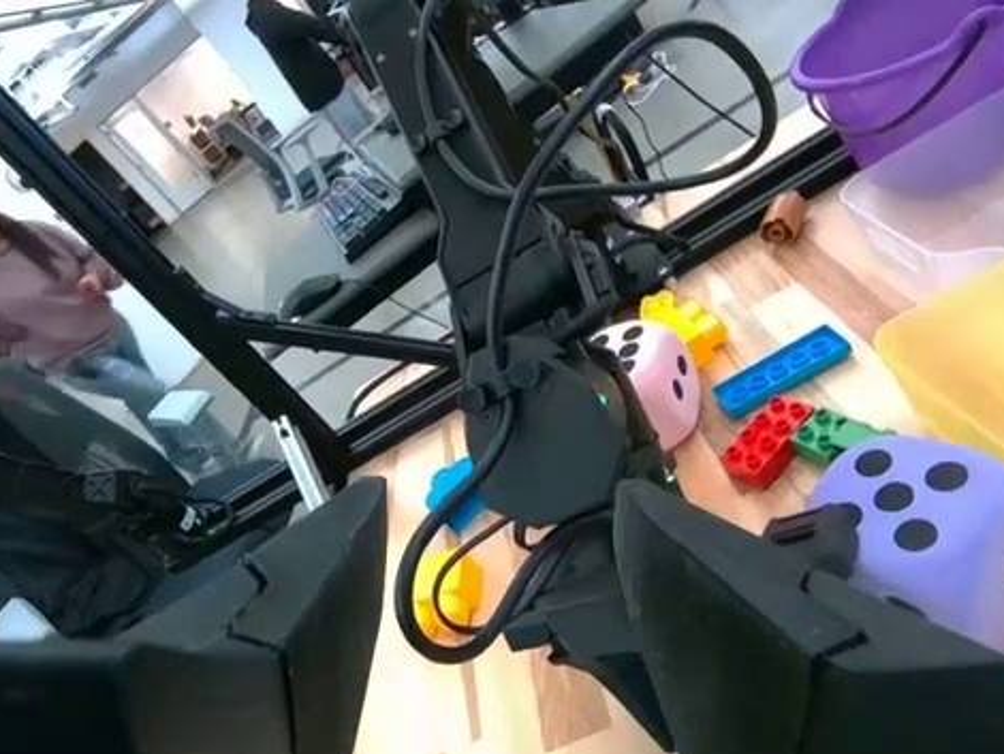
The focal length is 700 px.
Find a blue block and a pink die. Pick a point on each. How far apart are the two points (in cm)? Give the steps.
Blue block: at (819, 349), depth ≈ 50.7 cm
Pink die: at (644, 342), depth ≈ 52.9 cm
Offset in the image plane ≈ 12.3 cm
Depth offset = 52.9 − 50.7 = 2.2 cm
Distance = √(offset in the image plane² + depth offset²) = √(12.3² + 2.2²) = 12.5 cm
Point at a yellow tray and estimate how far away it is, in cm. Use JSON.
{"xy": [1000, 353], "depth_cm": 42.0}
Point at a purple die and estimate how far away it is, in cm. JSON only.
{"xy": [958, 562], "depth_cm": 29.3}
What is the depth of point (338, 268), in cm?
116.1
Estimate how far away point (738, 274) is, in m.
0.65
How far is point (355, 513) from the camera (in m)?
0.09
